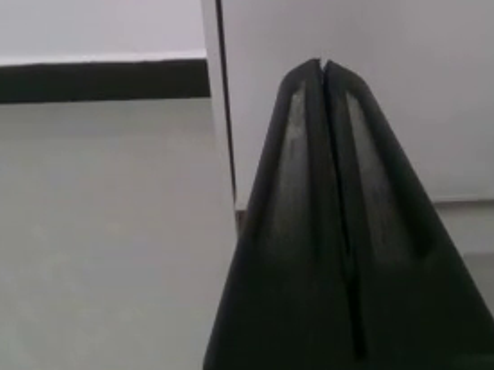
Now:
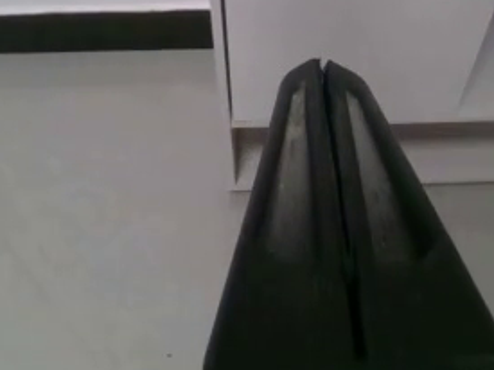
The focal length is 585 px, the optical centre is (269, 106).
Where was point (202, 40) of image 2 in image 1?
[201, 89]
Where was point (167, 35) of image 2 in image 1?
[164, 84]
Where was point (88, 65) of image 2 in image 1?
[78, 118]
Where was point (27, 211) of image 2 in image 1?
[8, 290]
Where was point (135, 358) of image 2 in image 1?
out of view
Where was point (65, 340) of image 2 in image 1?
out of view
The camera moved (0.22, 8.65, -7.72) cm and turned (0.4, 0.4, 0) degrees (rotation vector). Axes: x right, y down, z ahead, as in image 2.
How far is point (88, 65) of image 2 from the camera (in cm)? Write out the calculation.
Same point in image 1: (78, 118)
Lens distortion: small
Without the rotation = (78, 118) rotated by (-0.4, -0.4, 0) degrees = (73, 122)
Shift in y = 122 - 65 = 57 px
Pixels from centre = 122 - 106 = 16 px
Depth = (focal length * move down - pixels from centre * move ahead) / shift = (585 * 8.65 - 16 * (-7.72)) / 57 = (5060.25 - (-123.52)) / 57 = 5183.77 / 57 = 90.9 cm
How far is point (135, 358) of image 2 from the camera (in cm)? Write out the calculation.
Same point in image 1: out of view, so can't triangulate
Depth by eye: about 65.4 cm
